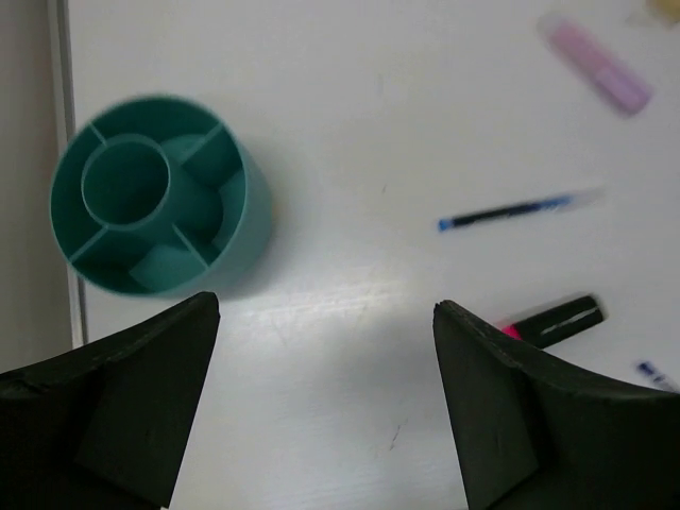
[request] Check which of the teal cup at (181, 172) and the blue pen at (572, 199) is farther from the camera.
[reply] It's the blue pen.
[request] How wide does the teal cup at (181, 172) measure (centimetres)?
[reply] 15.9 cm, roughly.
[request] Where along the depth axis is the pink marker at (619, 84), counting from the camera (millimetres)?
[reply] That's 357 mm.
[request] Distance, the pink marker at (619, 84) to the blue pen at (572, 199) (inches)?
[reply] Best guess: 4.3 in.
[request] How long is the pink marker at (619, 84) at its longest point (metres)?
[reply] It's about 0.121 m long.
